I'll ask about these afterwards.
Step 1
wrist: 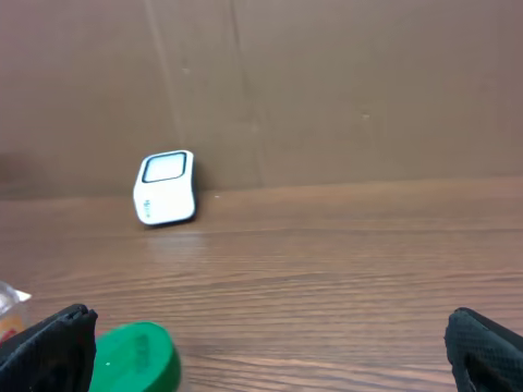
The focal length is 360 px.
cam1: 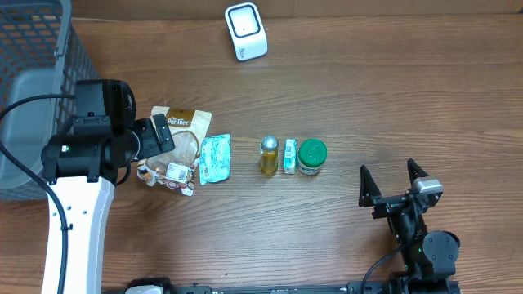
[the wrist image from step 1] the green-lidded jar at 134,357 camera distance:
223 millimetres.
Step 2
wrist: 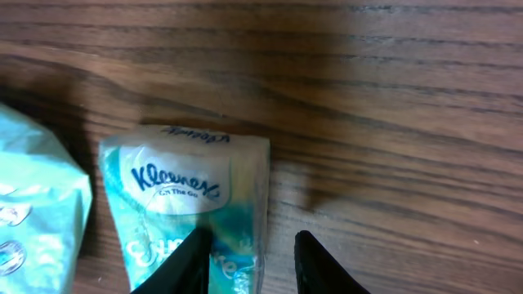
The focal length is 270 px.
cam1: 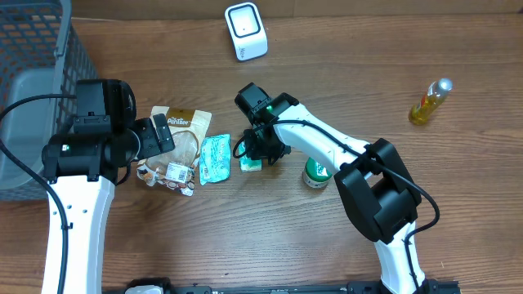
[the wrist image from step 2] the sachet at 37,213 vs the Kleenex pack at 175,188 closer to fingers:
The Kleenex pack.
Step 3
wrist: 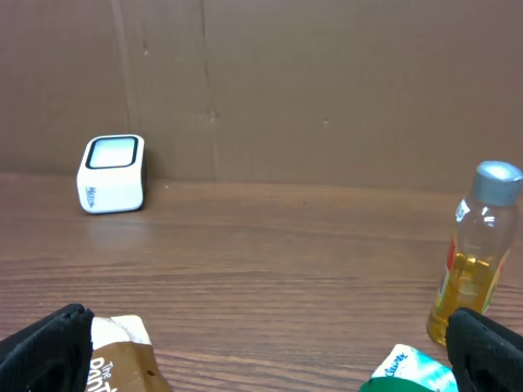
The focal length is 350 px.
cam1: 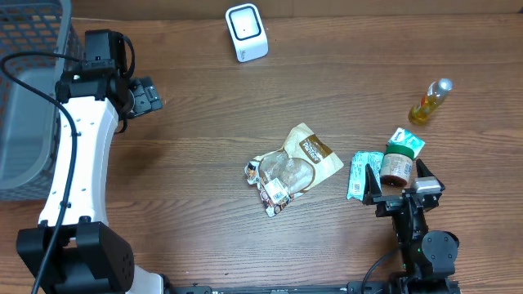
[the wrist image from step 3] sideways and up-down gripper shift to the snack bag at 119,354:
Left by 126 millimetres, down by 159 millimetres.
